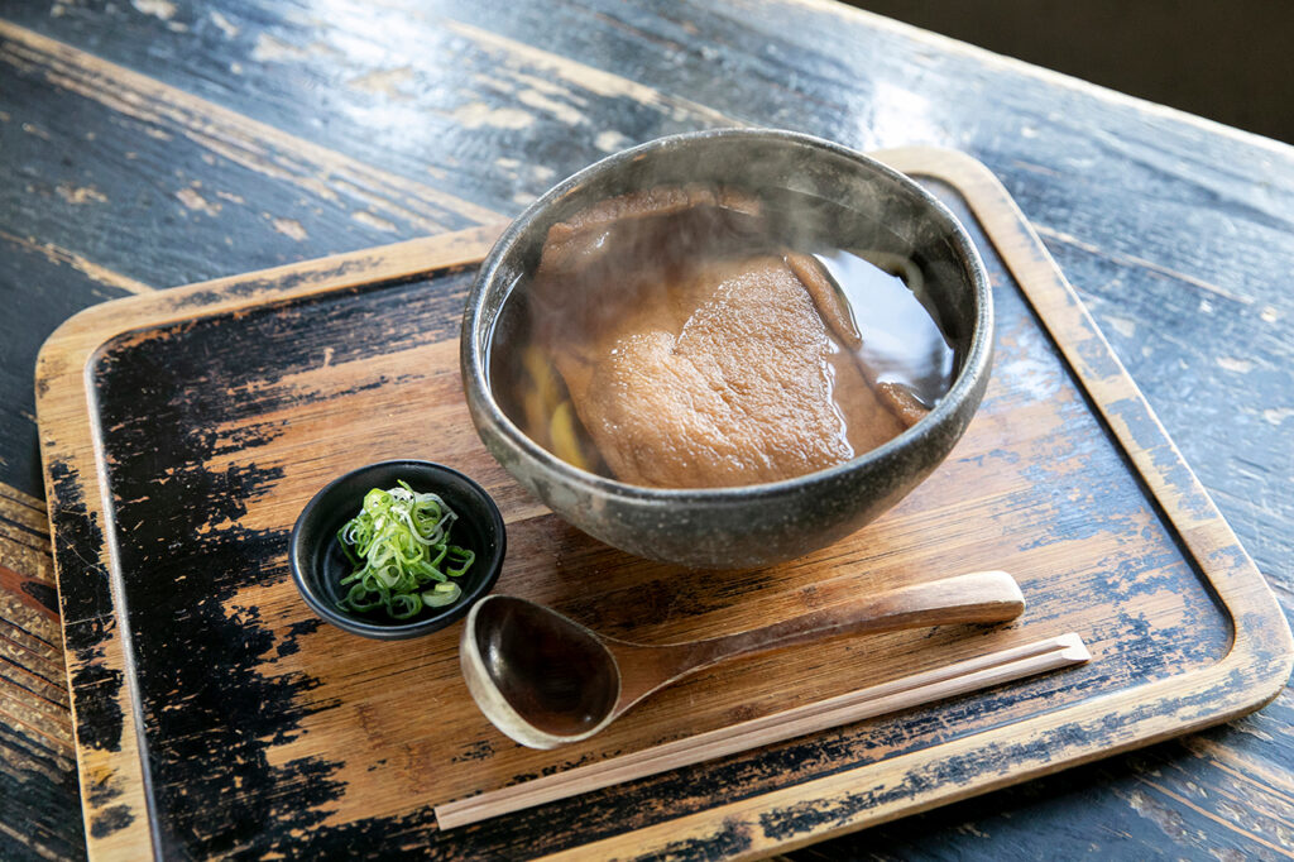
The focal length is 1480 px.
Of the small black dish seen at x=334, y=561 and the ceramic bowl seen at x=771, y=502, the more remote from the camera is the small black dish.
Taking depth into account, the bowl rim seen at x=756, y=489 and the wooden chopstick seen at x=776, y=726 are 87 mm apart.
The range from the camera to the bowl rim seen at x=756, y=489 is 405 mm.
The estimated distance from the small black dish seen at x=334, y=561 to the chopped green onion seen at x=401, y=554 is 35 mm.
